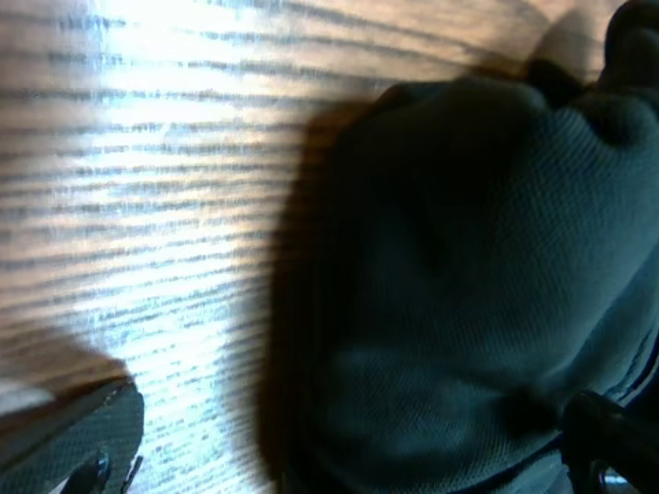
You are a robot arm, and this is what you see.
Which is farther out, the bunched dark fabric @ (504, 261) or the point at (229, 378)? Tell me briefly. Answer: The farther one is the point at (229, 378).
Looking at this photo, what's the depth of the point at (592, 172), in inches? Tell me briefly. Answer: The camera is 2.7 in from the point at (592, 172).
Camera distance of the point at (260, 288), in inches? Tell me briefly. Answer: 4.3 in.
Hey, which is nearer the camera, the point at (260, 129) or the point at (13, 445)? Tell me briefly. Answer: Should be the point at (13, 445).
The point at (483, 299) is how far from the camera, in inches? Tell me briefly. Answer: Depth: 3.1 in.
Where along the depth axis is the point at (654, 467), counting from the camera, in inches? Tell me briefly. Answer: The point at (654, 467) sits about 2.6 in away.
